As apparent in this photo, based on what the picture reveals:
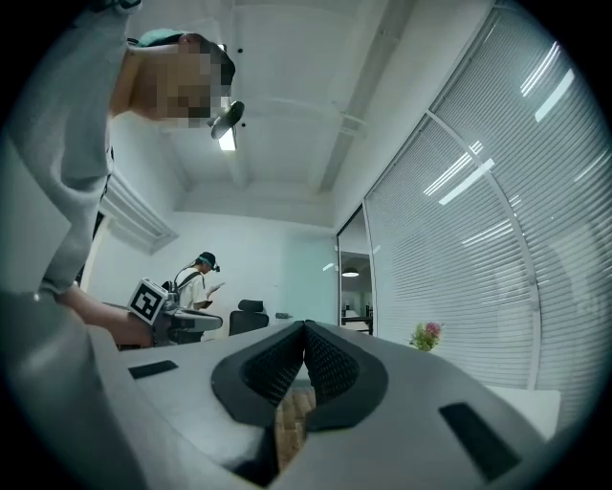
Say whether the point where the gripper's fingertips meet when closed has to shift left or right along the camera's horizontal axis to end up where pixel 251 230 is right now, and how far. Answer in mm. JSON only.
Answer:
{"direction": "left", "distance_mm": 910}

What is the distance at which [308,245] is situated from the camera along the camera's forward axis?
2.378m

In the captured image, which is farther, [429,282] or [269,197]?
[269,197]

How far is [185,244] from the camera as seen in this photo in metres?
2.024

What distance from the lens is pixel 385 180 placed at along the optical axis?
127.5 centimetres

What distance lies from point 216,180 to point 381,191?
10.112 ft

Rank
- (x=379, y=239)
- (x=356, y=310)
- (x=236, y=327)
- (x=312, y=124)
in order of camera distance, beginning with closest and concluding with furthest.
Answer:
(x=379, y=239) < (x=236, y=327) < (x=312, y=124) < (x=356, y=310)

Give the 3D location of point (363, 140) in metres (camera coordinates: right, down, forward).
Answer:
(0.818, -1.515, 1.718)

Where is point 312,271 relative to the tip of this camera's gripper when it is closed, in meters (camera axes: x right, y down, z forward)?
(0.093, 0.341, 2.108)

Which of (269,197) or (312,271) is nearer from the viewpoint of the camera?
(312,271)

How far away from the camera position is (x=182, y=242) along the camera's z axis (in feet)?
6.636

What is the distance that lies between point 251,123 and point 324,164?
4.508 feet

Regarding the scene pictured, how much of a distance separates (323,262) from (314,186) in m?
1.611

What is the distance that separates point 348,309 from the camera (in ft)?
7.949

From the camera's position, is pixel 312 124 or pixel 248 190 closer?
pixel 312 124

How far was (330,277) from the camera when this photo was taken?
2224mm

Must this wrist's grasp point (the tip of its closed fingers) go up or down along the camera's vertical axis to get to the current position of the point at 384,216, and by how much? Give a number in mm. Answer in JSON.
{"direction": "up", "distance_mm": 330}

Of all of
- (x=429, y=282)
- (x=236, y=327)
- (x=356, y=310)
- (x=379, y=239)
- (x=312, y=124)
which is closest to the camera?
(x=429, y=282)

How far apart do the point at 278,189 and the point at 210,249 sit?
5.594ft

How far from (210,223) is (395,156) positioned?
279.4cm

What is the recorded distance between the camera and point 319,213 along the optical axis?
272.6 centimetres

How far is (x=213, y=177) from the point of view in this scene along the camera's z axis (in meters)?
2.548

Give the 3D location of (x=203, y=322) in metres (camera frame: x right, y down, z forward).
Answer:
(-0.214, 0.160, 0.241)

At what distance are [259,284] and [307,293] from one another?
2.330 feet

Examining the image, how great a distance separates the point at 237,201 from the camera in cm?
252.9

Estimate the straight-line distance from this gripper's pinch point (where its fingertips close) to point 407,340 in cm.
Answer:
113.0

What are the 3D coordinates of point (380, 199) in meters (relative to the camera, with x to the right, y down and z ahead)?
(0.756, -0.478, 1.357)
